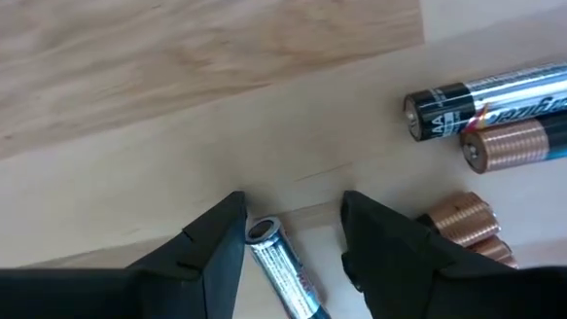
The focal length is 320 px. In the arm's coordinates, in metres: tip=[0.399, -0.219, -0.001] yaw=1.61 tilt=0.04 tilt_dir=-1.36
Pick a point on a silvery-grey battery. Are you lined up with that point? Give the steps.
Silvery-grey battery: at (279, 265)
Going straight down, the gripper lands at: (292, 206)
Gap right in the image ≈ -0.005 m
Gap up in the image ≈ -0.015 m
Image right, in the arm's axes = (cos(yaw), sin(yaw)) = (cos(1.61), sin(1.61)) = (-0.039, 0.999)
Image up, in the arm's axes = (-sin(yaw), cos(yaw)) = (-0.999, -0.039)
Move = gap right × image right + gap up × image up = -0.005 × (-0.039, 0.999) + (-0.015) × (-0.999, -0.039) = (0.015, -0.004) m
Target = tip + move = (0.399, -0.219) + (0.015, -0.004) = (0.414, -0.223) m
Length of the move = √(0.015² + (-0.004)²) = 0.016 m
Lined up (within 0.02 m)? 0.016 < 0.02, so yes
